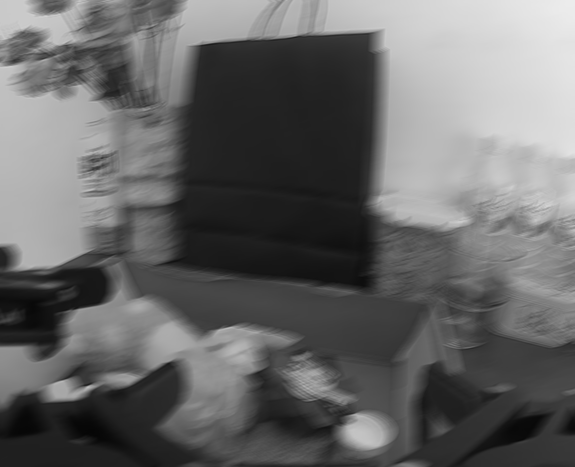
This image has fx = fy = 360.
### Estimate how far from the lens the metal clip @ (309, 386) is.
About 18.9 centimetres

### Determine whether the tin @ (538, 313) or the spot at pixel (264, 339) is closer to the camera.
The spot at pixel (264, 339)

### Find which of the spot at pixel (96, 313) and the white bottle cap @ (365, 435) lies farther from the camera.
The spot at pixel (96, 313)

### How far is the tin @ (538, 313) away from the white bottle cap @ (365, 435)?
About 30.6 centimetres

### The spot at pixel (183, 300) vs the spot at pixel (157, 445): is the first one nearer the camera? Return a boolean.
False

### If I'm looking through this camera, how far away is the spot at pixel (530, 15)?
About 37.1 centimetres

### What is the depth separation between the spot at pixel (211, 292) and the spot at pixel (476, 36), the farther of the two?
About 6.8 centimetres

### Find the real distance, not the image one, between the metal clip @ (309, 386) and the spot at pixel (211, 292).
About 17.9 centimetres

